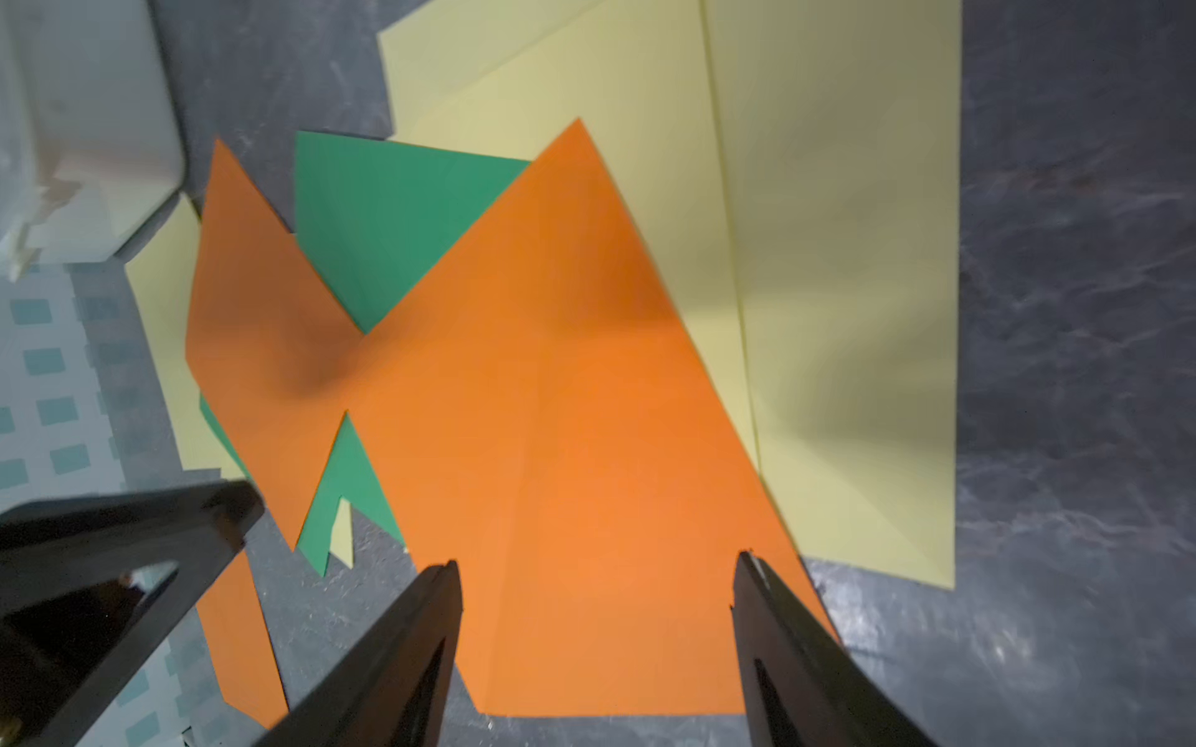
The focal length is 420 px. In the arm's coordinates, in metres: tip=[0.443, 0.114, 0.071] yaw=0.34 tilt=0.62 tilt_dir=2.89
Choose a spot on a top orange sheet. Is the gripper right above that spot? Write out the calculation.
Top orange sheet: pixel (562, 465)
Where the gripper would land: (674, 500)
Error right in the image ≈ -0.046 m
Error up in the image ≈ 0.004 m
Image right, in the arm's axes = (cos(yaw), sin(yaw)) = (cos(0.34), sin(0.34)) = (0.943, 0.333)
Image up, in the arm's axes = (-sin(yaw), cos(yaw)) = (-0.333, 0.943)
Move = error right · image right + error up · image up = -0.046 · (0.943, 0.333) + 0.004 · (-0.333, 0.943) = (-0.045, -0.012) m
Goal = tip + move = (0.443, 0.114) + (-0.045, -0.012) = (0.398, 0.102) m
Distance to move = √((-0.045)² + (-0.012)²) = 0.047 m
Lined up (within 0.02 m)? 0.047 ≥ 0.02, so no
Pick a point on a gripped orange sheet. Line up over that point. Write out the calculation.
Gripped orange sheet: pixel (271, 333)
Where the gripper would land: (674, 500)
Error right in the image ≈ -0.272 m
Error up in the image ≈ 0.043 m
Image right, in the arm's axes = (cos(yaw), sin(yaw)) = (cos(0.34), sin(0.34)) = (0.943, 0.333)
Image up, in the arm's axes = (-sin(yaw), cos(yaw)) = (-0.333, 0.943)
Move = error right · image right + error up · image up = -0.272 · (0.943, 0.333) + 0.043 · (-0.333, 0.943) = (-0.271, -0.050) m
Goal = tip + move = (0.443, 0.114) + (-0.271, -0.050) = (0.172, 0.064) m
Distance to move = √((-0.271)² + (-0.050)²) = 0.276 m
Lined up already (within 0.02 m)? 0.276 ≥ 0.02, so no
